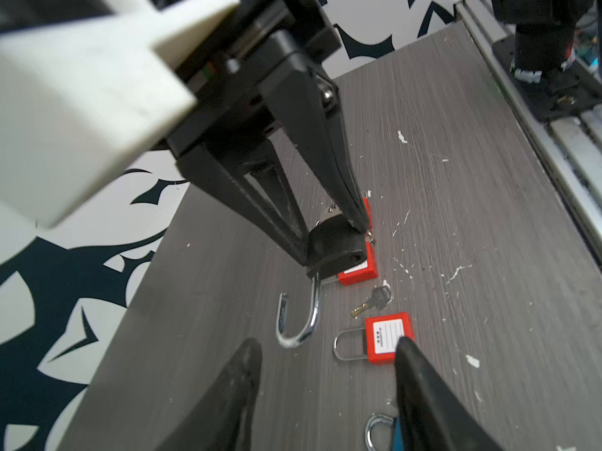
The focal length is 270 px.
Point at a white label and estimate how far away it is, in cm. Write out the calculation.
Pixel: (389, 330)
Endpoints: (374, 337), (404, 335)
Size in the image = sqrt((404 - 374)**2 + (337 - 335)**2) = 30 px
True size ~ 3.0 cm
Distance = focal length * true size / size in the image = 270 * 3.0 / 30 = 27.0 cm
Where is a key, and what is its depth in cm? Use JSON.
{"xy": [381, 298], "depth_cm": 30.9}
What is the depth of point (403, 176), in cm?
39.6
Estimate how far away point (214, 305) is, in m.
0.423
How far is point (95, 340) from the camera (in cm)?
49.4
